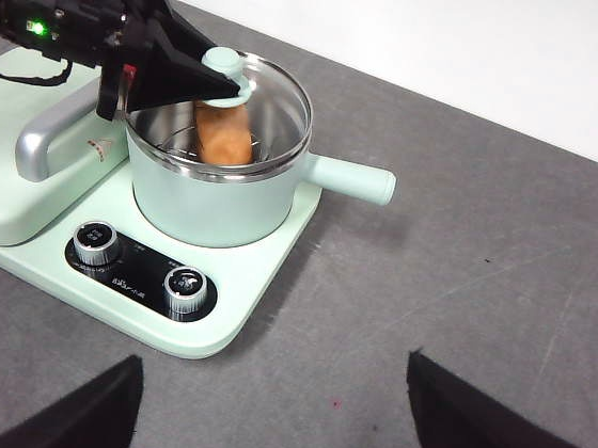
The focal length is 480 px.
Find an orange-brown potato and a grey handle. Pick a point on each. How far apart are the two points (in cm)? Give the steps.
Orange-brown potato: at (223, 128), depth: about 40.0 cm
Grey handle: at (37, 133), depth: about 37.9 cm
Difference across the image: about 14.3 cm
Depth difference = 40.0 - 37.9 = 2.1 cm
Straight-line distance = sqrt(difference across the image^2 + depth difference^2) = sqrt(14.3^2 + 2.1^2) = 14.5 cm
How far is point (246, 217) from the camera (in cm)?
40.2
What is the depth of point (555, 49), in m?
0.642
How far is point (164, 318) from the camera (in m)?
0.372
